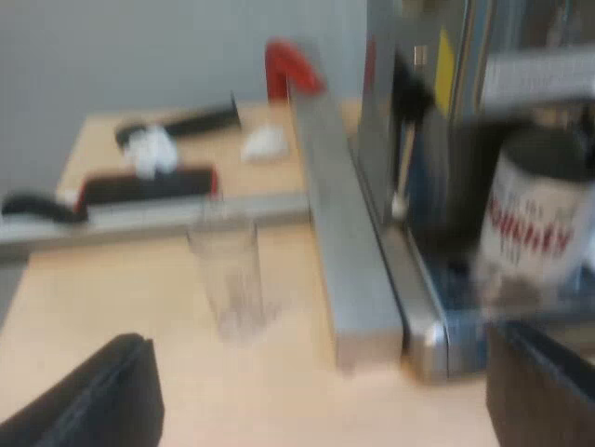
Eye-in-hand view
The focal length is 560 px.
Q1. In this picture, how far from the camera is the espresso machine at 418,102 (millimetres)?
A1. 398 mm.

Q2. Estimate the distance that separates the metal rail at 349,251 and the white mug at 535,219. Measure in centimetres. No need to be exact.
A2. 15 cm.

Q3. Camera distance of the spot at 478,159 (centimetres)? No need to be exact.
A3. 45 cm.

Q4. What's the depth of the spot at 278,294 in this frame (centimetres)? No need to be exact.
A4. 50 cm.

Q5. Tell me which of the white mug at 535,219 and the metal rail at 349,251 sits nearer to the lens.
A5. The white mug.

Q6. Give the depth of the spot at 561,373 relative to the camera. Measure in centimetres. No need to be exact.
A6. 9 cm.

